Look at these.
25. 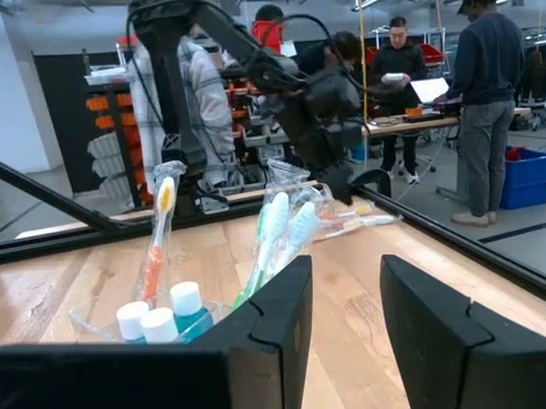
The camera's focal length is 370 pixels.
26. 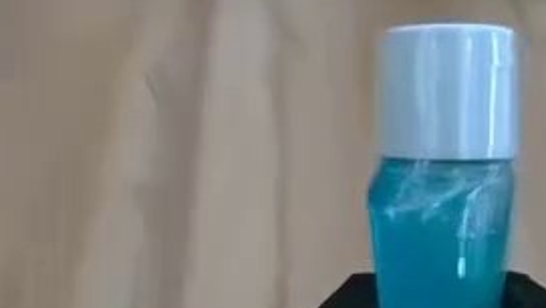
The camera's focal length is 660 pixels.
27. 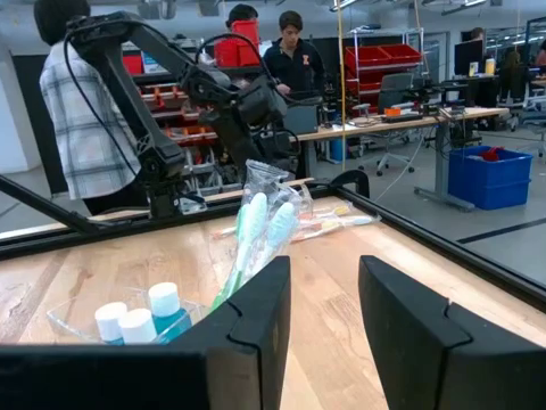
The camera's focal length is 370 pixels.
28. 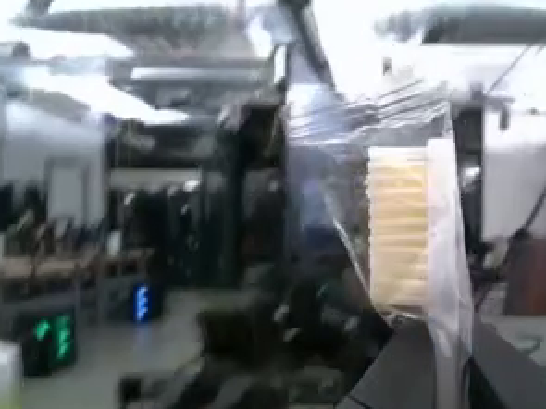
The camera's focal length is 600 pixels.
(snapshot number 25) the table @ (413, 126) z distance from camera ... 234 centimetres
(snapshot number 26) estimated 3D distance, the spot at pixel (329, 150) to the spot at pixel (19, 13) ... 19 centimetres
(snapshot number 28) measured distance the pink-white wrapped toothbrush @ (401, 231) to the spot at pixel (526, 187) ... 442 centimetres
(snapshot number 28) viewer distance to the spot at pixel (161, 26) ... 441 centimetres
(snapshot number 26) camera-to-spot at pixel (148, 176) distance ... 33 centimetres
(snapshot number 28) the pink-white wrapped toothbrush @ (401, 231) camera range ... 10 centimetres
